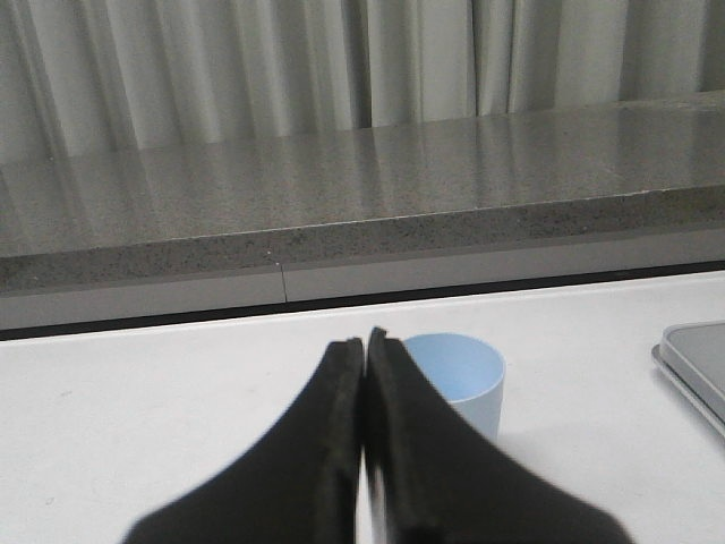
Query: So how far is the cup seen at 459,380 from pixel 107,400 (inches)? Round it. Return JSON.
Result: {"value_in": 12}
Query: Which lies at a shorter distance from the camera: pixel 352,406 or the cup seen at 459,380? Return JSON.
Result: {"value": "pixel 352,406"}
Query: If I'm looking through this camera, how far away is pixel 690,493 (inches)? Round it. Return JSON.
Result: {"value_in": 13}
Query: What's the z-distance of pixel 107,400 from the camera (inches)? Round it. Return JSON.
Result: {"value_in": 19}
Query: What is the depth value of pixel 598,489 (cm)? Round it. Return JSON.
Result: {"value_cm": 34}
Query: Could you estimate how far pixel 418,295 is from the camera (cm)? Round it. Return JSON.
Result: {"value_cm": 60}
